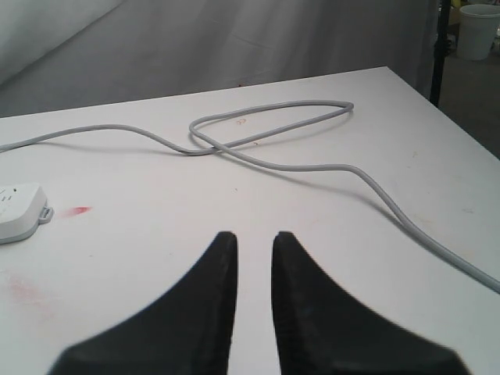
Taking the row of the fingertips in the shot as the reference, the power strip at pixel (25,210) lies above it.
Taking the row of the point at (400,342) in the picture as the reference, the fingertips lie above it.
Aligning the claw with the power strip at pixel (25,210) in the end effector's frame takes 22.2 cm to the left and 9.9 cm down.
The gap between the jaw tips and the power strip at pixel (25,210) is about 35.0 cm.
